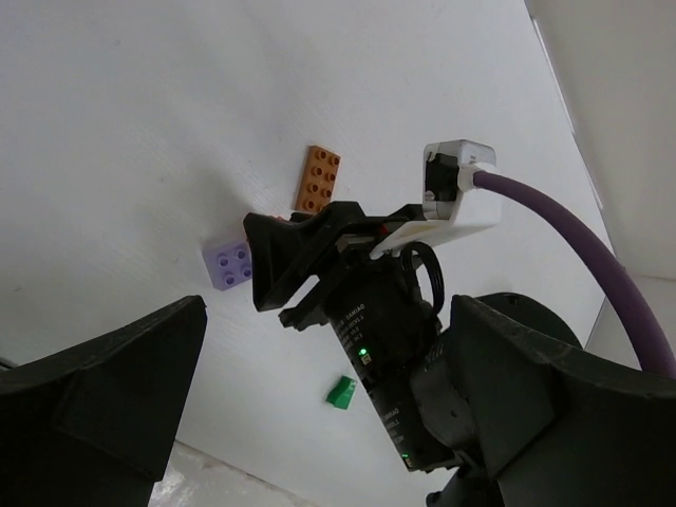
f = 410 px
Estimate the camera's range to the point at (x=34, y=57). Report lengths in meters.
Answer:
Roughly 0.26 meters.
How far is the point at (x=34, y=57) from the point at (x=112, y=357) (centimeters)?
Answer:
Roughly 26 centimeters.
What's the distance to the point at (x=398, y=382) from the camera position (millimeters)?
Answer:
Roughly 213 millimeters.
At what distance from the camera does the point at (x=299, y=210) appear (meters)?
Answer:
Roughly 0.38 meters.
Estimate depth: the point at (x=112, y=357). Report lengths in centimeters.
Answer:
Roughly 9 centimeters.
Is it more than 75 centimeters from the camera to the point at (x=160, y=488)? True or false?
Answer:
False.
